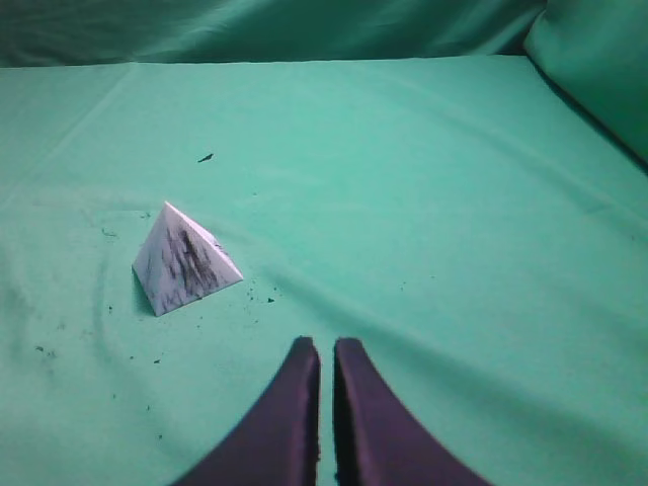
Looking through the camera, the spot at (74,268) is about 357 millimetres away.
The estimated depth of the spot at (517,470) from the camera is 235 millimetres.
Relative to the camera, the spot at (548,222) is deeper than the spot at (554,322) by 79 millimetres.
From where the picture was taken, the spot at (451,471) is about 67 millimetres away.
